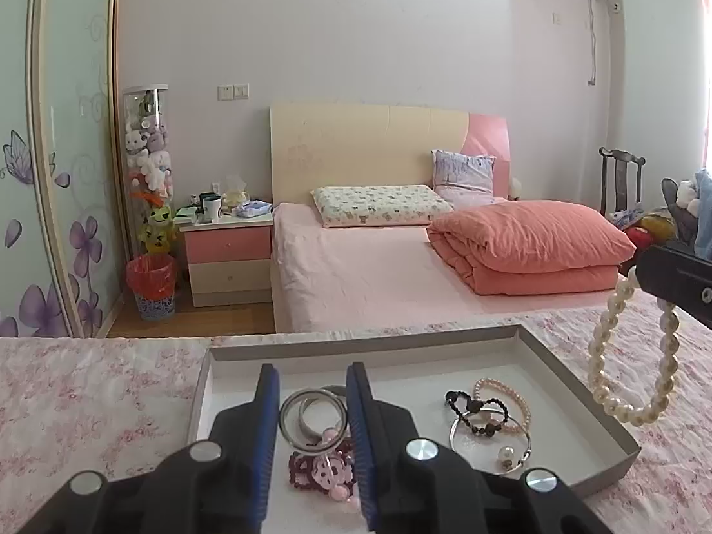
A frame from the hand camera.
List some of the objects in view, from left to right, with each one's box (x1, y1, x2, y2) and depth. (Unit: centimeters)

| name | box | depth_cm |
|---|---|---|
| red trash bin | [126, 253, 177, 321] | 180.9 |
| pink nightstand | [178, 214, 273, 307] | 194.3 |
| white patterned pillow | [312, 185, 451, 227] | 180.4 |
| pink folded quilt | [428, 201, 635, 295] | 111.1 |
| white patterned pillow | [432, 150, 498, 210] | 208.6 |
| silver bangle | [448, 416, 532, 475] | 24.7 |

